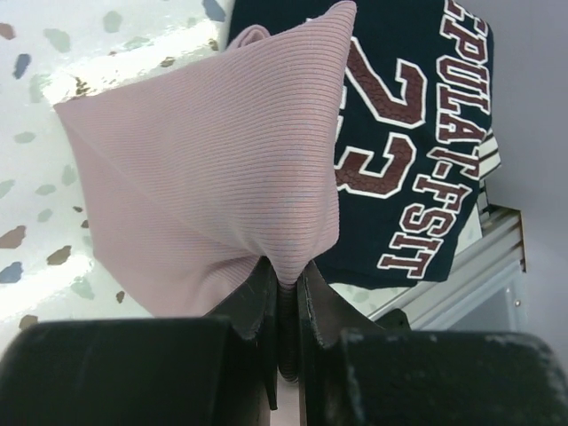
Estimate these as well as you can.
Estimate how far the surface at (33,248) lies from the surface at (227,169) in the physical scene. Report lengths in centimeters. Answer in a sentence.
A straight line from the surface at (227,169) to the surface at (33,248) would be 19.2 cm long.
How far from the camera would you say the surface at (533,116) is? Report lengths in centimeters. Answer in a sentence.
The surface at (533,116) lies at roughly 35.5 cm from the camera.
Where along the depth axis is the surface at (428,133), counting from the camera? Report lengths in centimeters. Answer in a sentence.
The scene depth at the surface at (428,133) is 28.5 cm.
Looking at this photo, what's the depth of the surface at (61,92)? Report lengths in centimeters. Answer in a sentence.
Along the camera's viewing axis, the surface at (61,92) is 22.8 cm out.
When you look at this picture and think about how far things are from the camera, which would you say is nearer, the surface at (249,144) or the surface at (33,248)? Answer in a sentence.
Looking at the surface at (249,144) and the surface at (33,248), what sits nearer the lens is the surface at (249,144).
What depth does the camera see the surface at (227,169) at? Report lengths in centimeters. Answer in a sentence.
The camera is separated from the surface at (227,169) by 14.3 cm.
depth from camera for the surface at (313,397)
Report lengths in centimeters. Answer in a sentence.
In this image, the depth of the surface at (313,397) is roughly 6.1 cm.
